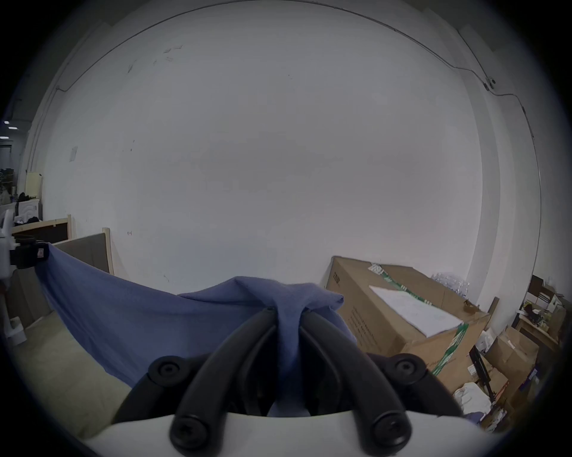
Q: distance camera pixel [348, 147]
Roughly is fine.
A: Estimated at 75 centimetres.
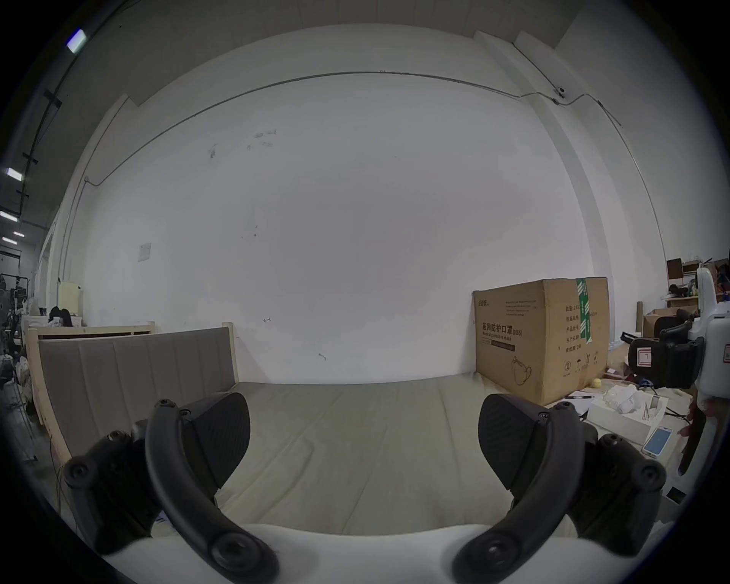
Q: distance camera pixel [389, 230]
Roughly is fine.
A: Estimated at 125 centimetres.
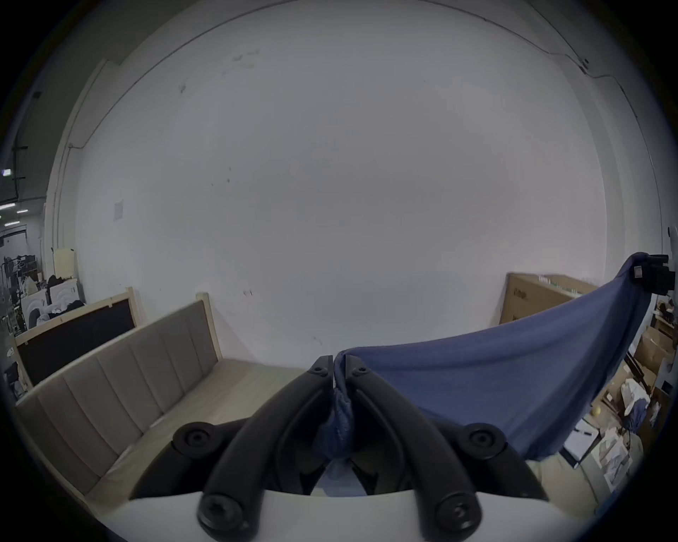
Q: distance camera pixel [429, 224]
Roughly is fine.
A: Estimated at 76 centimetres.
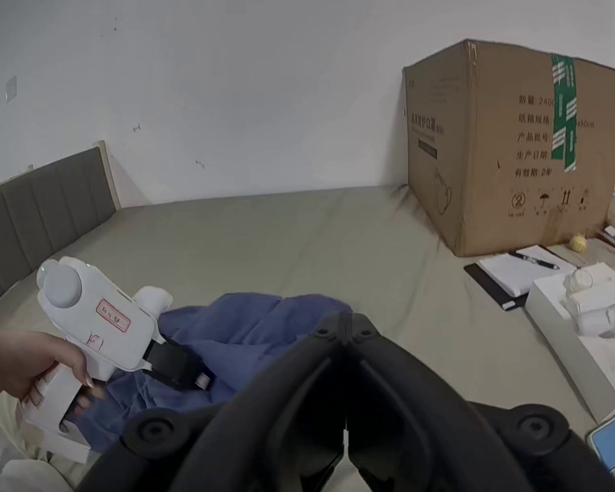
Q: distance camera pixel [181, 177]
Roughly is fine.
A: Estimated at 122 centimetres.
